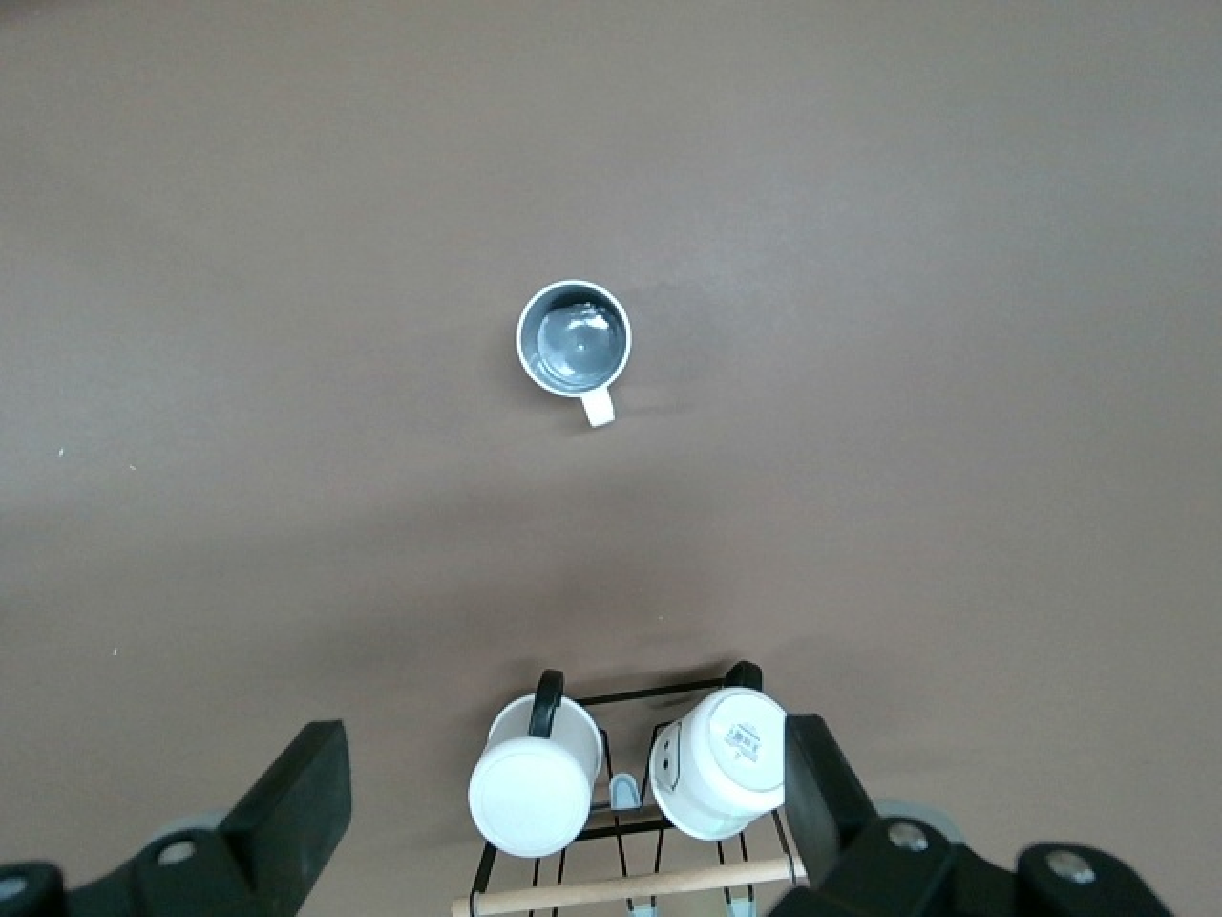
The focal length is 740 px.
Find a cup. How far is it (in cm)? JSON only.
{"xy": [575, 333], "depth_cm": 60.8}
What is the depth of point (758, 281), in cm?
61.0
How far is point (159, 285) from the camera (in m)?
0.620
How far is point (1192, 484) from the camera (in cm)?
62.4
